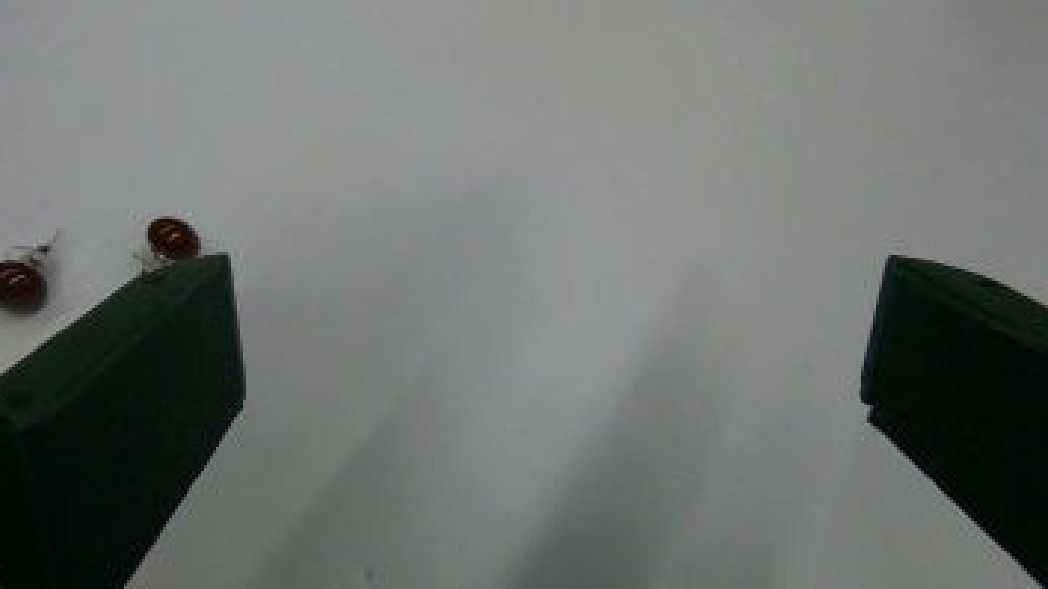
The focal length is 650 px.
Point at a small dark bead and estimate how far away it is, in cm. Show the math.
Position in the image: (13, 285)
Edge pixels: (14, 261), (14, 312)
Apparent size = 312 - 261 = 51 px
Actual size ≈ 1.0 cm
Distance = focal length × actual size / apparent size = 650 × 1.0 / 51 = 12.7 cm
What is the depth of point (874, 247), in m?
0.173
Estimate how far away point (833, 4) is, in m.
0.242
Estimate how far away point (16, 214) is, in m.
0.147
